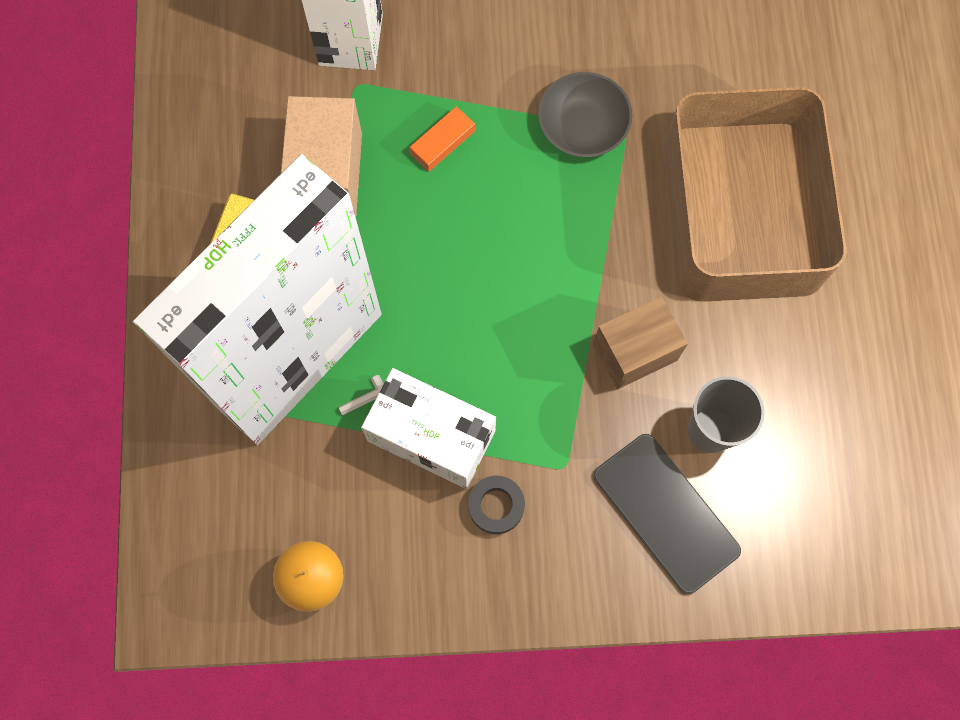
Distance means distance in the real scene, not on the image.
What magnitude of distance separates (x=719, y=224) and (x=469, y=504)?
1.337 ft

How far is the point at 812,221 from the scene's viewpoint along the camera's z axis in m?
1.244

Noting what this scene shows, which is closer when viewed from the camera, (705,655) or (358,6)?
(358,6)

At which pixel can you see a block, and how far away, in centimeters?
(442, 139), 125.1 centimeters

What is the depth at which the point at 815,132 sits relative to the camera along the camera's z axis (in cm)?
122.4

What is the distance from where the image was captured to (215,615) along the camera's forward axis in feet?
3.727

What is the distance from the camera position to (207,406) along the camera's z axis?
3.911 ft

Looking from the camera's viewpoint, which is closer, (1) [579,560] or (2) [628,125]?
(1) [579,560]

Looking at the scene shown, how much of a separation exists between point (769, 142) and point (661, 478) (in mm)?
398

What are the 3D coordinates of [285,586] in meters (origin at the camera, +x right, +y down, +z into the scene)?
(-0.184, 0.214, 1.088)

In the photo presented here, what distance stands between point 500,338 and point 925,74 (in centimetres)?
57.1

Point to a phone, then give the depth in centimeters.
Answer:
[667, 513], 115.5 centimeters

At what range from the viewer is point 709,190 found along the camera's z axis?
1.253 meters

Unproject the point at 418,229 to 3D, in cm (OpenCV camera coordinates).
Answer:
(-6.6, -14.1, 124.3)

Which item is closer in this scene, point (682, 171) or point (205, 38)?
point (682, 171)

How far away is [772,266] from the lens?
123.0 centimetres

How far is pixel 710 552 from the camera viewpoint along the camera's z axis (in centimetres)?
114.4

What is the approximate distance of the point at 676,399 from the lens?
119.4 centimetres

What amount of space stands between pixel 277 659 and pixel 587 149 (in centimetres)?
62.6
